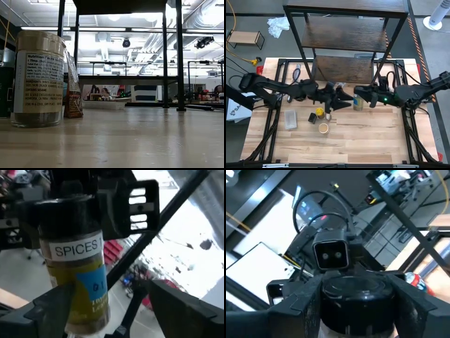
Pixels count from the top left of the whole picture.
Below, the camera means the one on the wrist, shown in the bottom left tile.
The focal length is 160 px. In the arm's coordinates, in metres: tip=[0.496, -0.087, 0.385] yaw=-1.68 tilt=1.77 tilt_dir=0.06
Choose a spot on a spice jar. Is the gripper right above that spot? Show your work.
Spice jar: at (79, 284)
Where the gripper would land: (94, 307)
Offset right in the image: about -0.019 m
Offset up in the image: about -0.002 m
Image right, in the arm's axes = (cos(yaw), sin(yaw)) = (cos(-1.68), sin(-1.68)) = (-0.109, -0.994)
Image up, in the arm's axes = (-sin(yaw), cos(yaw)) = (0.994, -0.109)
Move = offset right * image right + offset up * image up = -0.019 * (-0.109, -0.994) + (-0.002) * (0.994, -0.109) = (0.000, 0.019) m
Goal = tip + move = (0.496, -0.087) + (0.000, 0.019) = (0.496, -0.068) m
Distance to move = sqrt(0.000^2 + 0.019^2) = 0.019 m
Lined up (within 0.02 m)? 0.019 < 0.02, so yes
